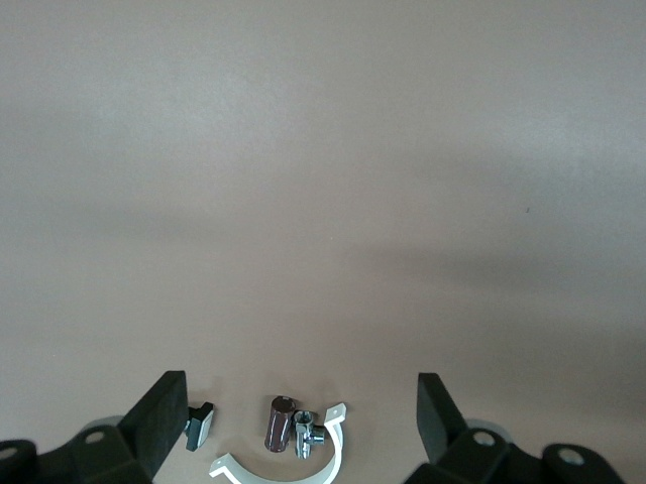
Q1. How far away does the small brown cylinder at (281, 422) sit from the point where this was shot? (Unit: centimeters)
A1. 46.3

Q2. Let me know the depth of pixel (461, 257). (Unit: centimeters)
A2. 41.9

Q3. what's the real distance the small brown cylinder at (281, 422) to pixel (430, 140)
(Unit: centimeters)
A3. 36.1

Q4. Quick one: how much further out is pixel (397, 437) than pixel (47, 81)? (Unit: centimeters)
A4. 8.6

